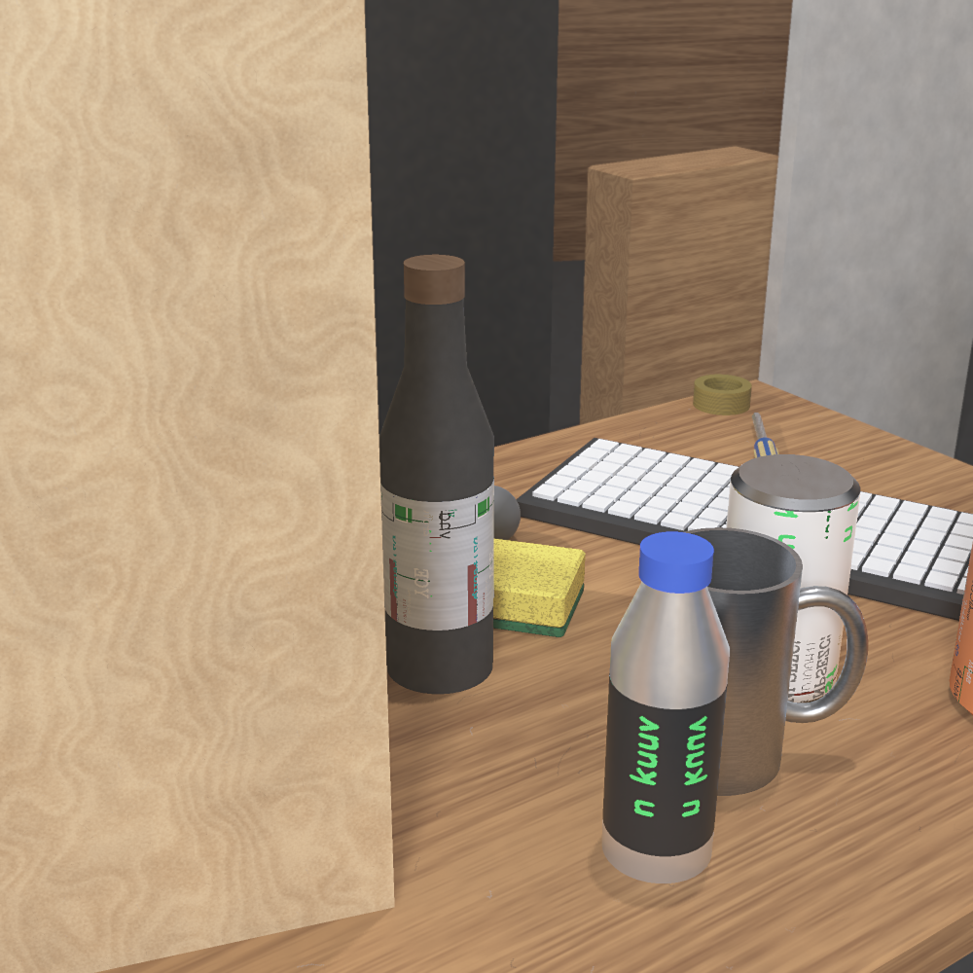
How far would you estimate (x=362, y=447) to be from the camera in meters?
0.49

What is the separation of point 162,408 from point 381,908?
0.25m

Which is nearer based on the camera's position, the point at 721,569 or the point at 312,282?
the point at 312,282

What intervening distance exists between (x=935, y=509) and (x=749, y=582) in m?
0.29

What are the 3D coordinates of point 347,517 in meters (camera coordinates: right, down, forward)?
(-0.051, 0.011, 0.495)

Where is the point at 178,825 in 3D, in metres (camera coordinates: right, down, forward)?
(-0.121, 0.133, 0.526)

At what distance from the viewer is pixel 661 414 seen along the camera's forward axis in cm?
110.7

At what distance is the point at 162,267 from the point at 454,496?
0.883 ft

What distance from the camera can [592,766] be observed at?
26.30 inches

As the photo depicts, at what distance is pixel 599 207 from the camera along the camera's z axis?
2112 mm

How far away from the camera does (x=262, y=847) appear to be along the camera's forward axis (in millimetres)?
542

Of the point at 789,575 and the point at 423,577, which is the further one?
the point at 423,577

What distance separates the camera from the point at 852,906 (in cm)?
57.7

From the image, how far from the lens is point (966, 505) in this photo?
94.8 centimetres

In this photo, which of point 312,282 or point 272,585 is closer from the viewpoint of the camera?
point 312,282

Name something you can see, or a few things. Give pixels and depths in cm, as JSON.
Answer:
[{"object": "bottle", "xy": [666, 716], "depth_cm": 55.4}]

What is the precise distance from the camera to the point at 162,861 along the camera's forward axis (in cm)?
53.0

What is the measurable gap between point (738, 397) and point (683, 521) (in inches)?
9.82
